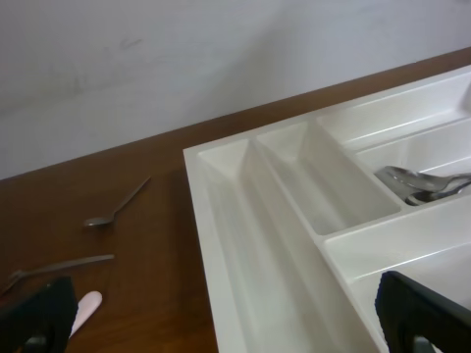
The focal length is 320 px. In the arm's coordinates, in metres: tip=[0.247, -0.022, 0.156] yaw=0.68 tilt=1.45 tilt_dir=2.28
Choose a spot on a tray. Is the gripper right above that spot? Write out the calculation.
Tray: pixel (307, 226)
Where the gripper would land: below the image
Error right in the image ≈ 0.043 m
Error up in the image ≈ 0.139 m
Image right, in the arm's axes = (cos(yaw), sin(yaw)) = (cos(0.68), sin(0.68)) = (0.778, 0.629)
Image up, in the arm's axes = (-sin(yaw), cos(yaw)) = (-0.629, 0.778)
Move = error right * image right + error up * image up = 0.043 * (0.778, 0.629) + 0.139 * (-0.629, 0.778) = (-0.054, 0.135) m
New position = tip + move = (0.247, -0.022) + (-0.054, 0.135) = (0.193, 0.113) m
Distance to move = sqrt((-0.054)^2 + 0.135^2) = 0.145 m
Lined up (within 0.02 m)? 0.145 >= 0.02, so no
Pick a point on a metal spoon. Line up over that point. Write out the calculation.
Metal spoon: pixel (100, 221)
Where the gripper would land: below the image
Error right in the image ≈ -0.207 m
Error up in the image ≈ 0.255 m
Image right, in the arm's axes = (cos(yaw), sin(yaw)) = (cos(0.68), sin(0.68)) = (0.778, 0.629)
Image up, in the arm's axes = (-sin(yaw), cos(yaw)) = (-0.629, 0.778)
Move = error right * image right + error up * image up = -0.207 * (0.778, 0.629) + 0.255 * (-0.629, 0.778) = (-0.321, 0.068) m
New position = tip + move = (0.247, -0.022) + (-0.321, 0.068) = (-0.074, 0.046) m
Distance to move = sqrt((-0.321)^2 + 0.068^2) = 0.328 m
Lined up before moving (within 0.02 m)? 0.328 >= 0.02, so no
